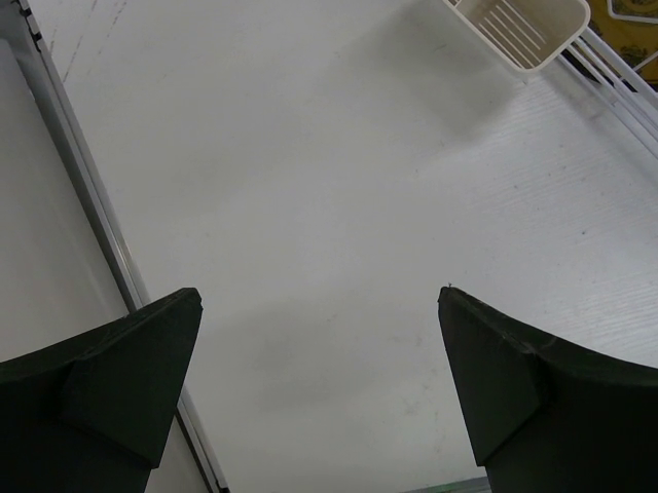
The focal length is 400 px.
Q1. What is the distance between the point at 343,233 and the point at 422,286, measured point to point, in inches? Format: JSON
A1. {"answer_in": 3.7}

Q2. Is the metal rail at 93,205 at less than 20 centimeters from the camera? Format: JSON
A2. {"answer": false}

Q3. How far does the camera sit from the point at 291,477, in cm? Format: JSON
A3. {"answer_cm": 46.5}

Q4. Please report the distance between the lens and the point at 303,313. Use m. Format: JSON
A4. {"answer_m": 0.433}

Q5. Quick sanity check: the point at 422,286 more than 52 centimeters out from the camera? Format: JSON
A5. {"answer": false}

